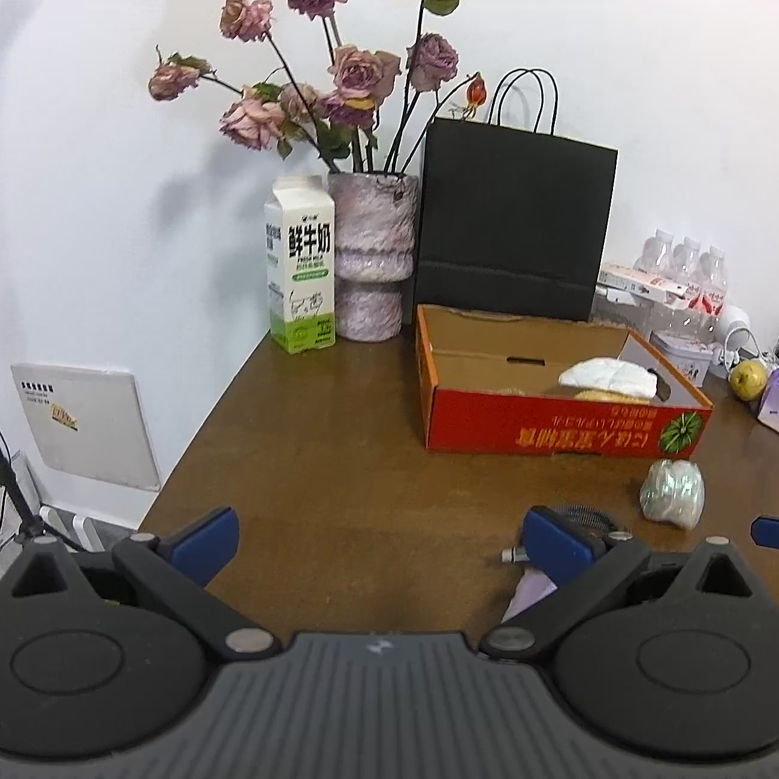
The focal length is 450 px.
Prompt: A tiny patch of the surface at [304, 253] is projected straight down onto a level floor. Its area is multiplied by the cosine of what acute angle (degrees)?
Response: about 89 deg

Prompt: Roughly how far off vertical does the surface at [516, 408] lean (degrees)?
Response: about 4 deg

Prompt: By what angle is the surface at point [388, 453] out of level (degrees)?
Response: about 0 deg

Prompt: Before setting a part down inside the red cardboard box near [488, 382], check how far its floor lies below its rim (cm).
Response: about 7.1 cm

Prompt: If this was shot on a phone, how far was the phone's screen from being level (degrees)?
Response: about 60 deg

